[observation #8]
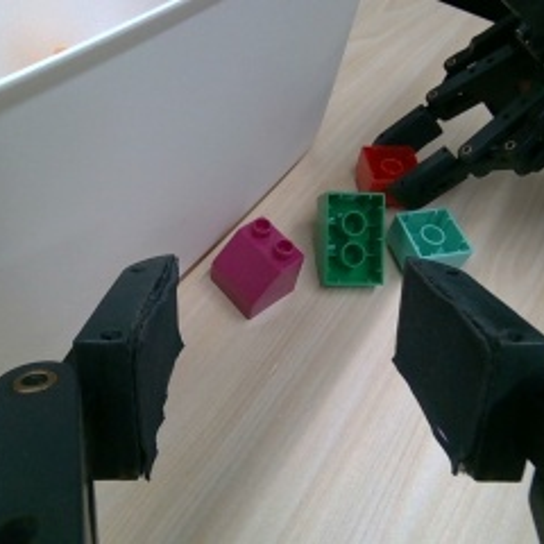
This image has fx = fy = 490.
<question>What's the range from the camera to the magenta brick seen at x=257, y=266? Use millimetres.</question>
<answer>234</answer>
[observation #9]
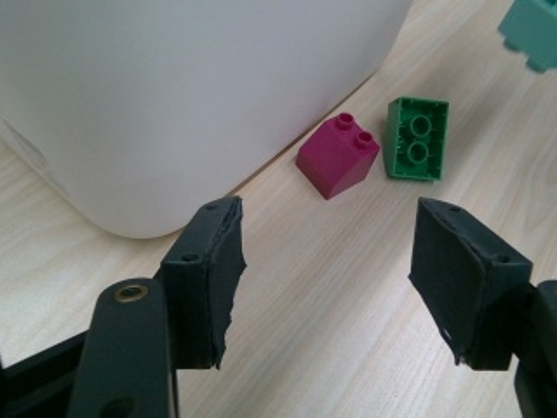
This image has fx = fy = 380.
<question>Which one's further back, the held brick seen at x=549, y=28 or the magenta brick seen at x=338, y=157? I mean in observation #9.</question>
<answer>magenta brick</answer>
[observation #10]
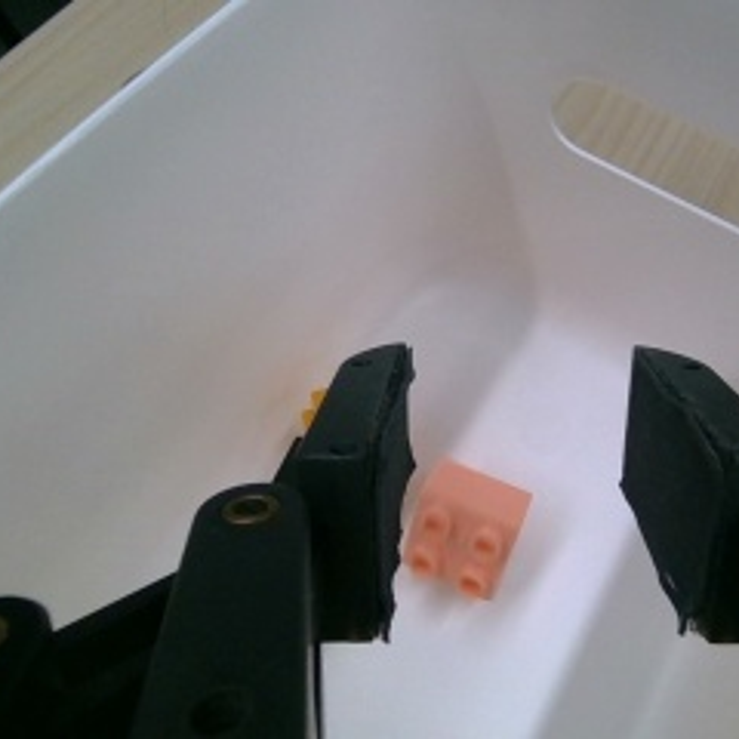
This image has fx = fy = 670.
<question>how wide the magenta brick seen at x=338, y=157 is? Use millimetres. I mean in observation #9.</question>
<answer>40</answer>
